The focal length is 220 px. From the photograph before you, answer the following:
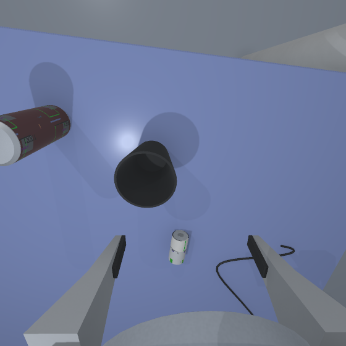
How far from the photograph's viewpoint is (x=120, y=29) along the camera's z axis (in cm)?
93.0

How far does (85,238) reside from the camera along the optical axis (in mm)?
449

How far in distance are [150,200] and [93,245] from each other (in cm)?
22.5

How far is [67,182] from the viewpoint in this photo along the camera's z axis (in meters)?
0.397

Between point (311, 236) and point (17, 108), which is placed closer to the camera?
point (17, 108)

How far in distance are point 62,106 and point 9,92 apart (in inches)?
3.18

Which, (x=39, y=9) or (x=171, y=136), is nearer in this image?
(x=171, y=136)

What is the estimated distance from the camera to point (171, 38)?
0.944m

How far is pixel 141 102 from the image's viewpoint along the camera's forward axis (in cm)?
34.1

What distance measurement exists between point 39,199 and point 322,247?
58.5cm

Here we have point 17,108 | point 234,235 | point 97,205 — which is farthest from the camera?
point 234,235

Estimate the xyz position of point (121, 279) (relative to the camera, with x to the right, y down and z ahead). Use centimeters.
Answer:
(-11.9, 24.5, 49.7)

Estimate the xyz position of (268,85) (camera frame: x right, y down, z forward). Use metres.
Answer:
(0.146, -0.134, 0.331)

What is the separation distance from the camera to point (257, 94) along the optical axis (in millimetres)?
336

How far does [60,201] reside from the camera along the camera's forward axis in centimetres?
41.3

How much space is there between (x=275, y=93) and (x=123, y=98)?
23.7 centimetres

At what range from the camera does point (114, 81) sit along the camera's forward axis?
12.92 inches
